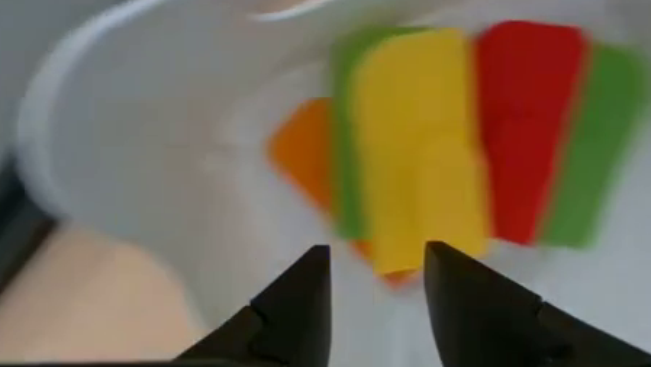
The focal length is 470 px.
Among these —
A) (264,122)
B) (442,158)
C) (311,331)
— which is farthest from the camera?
(264,122)

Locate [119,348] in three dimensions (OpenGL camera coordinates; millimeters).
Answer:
(-76, -61, -174)

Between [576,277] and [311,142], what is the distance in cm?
9.8

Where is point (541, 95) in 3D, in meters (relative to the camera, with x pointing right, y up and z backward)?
(0.065, 0.027, -0.139)

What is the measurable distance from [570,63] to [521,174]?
3.6cm

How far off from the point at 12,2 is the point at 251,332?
16.1cm

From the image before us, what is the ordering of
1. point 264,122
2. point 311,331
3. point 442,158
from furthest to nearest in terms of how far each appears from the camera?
point 264,122 → point 442,158 → point 311,331

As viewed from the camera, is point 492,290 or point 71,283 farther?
point 71,283

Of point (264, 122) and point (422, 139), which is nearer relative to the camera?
point (422, 139)

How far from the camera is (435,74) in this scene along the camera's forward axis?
0.13 m

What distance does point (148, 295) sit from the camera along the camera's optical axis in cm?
16.8

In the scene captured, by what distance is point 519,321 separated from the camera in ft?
0.22

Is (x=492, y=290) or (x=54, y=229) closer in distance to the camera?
(x=492, y=290)

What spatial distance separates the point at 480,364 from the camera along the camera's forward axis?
0.248ft

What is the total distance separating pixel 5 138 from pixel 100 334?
79 mm

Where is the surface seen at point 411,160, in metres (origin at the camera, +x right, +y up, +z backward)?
(0.024, 0.007, -0.133)

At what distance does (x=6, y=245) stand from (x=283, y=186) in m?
0.09

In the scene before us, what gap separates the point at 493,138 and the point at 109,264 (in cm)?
13.7

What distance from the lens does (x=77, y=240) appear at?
0.549 feet

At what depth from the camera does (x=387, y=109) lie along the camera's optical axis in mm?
133

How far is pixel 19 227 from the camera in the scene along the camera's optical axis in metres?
0.15

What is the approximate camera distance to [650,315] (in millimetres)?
154

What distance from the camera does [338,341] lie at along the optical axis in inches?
6.55
